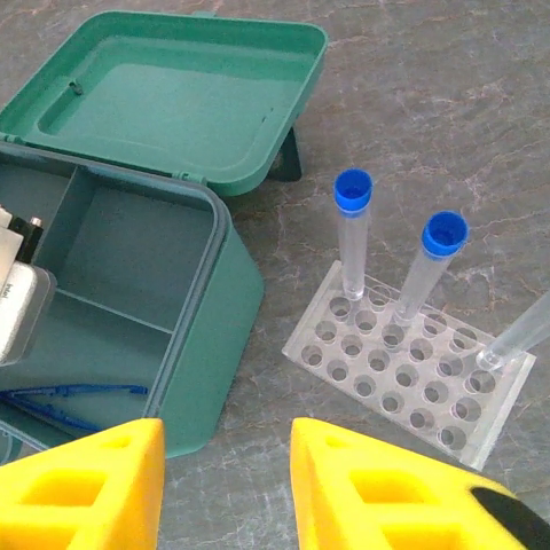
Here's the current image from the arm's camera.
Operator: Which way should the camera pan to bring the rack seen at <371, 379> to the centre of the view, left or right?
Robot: right
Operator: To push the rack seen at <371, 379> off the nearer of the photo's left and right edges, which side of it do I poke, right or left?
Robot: left
